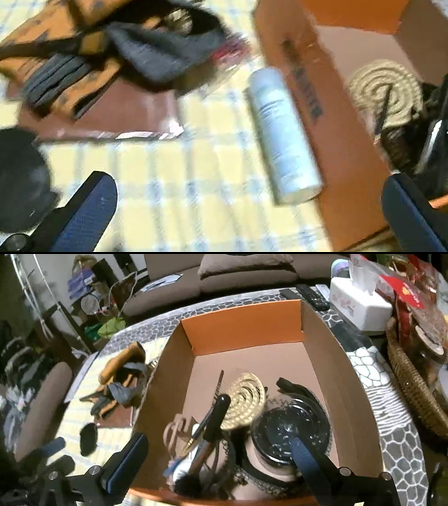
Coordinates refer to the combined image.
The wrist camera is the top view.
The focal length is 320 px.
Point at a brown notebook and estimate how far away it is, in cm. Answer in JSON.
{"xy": [111, 112], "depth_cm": 23.6}
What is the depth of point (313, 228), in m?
0.223
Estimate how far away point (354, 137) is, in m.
0.194
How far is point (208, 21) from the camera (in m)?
0.288
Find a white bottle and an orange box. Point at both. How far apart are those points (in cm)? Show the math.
White bottle: pixel (284, 138), depth ≈ 24.1 cm
Orange box: pixel (293, 39), depth ≈ 27.9 cm
Gap across the image ≈ 8.2 cm
Depth gap = 27.9 - 24.1 = 3.8 cm
Straight-line distance = sqrt(gap across the image^2 + depth gap^2) = sqrt(8.2^2 + 3.8^2) = 9.0 cm
